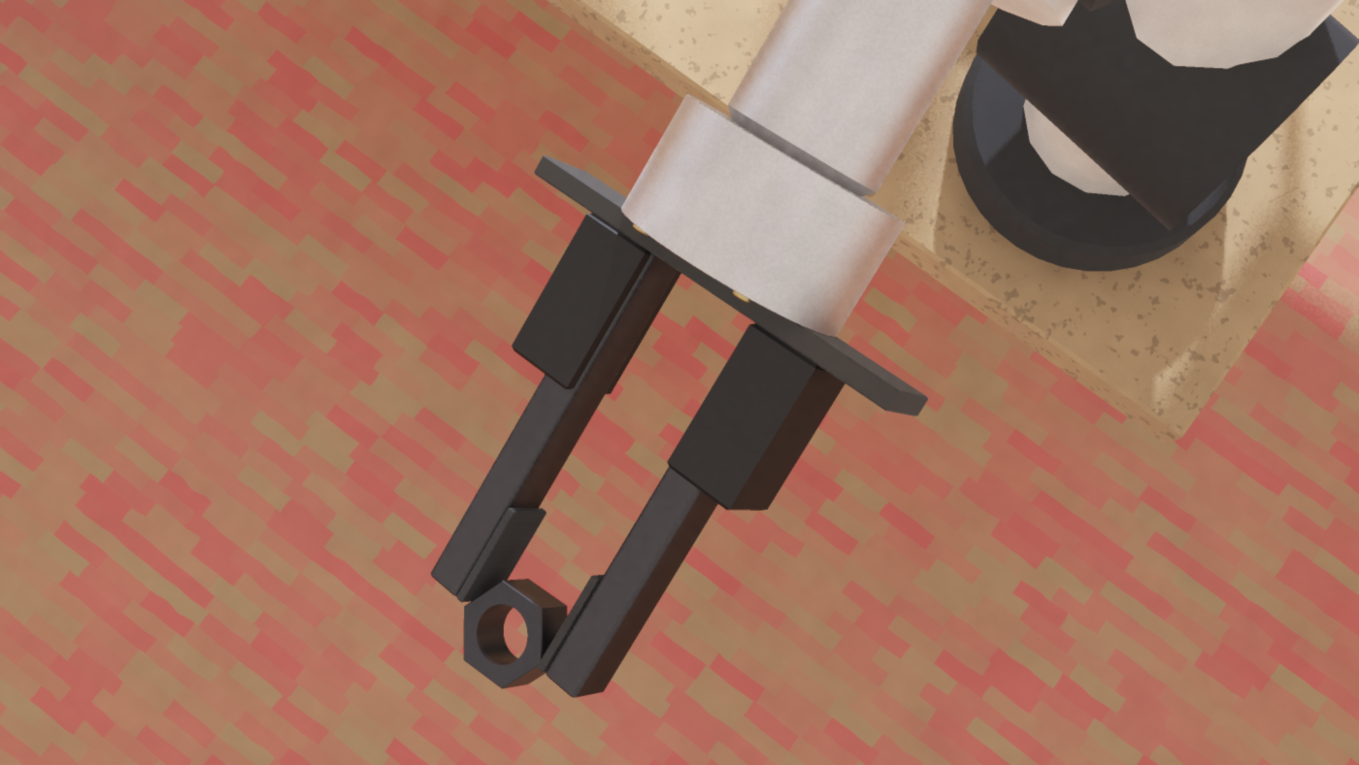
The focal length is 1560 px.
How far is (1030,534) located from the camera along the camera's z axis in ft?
4.971

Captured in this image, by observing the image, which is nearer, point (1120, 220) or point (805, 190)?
point (805, 190)

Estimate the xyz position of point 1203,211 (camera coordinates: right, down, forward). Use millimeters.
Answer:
(246, -81, 731)

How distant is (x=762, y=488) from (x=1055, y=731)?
1.170 metres

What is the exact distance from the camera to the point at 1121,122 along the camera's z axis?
0.629 meters

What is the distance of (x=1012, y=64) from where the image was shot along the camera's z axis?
2.144 ft

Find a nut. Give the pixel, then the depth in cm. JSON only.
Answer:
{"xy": [489, 631], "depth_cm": 43.7}

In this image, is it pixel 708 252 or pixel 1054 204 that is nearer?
pixel 708 252

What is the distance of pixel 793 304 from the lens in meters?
0.384

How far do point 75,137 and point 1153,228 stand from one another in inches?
47.83

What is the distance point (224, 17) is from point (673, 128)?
1.341 metres

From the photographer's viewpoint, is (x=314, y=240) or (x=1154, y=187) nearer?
(x=1154, y=187)

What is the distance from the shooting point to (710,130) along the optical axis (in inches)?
15.05

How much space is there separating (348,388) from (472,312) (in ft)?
0.473

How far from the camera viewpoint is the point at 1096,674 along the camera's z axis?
1.491m

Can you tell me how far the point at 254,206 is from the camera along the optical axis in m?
1.576

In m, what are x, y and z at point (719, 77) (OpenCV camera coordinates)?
(0.020, -0.153, 0.780)

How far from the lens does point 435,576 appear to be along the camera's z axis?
0.436 meters
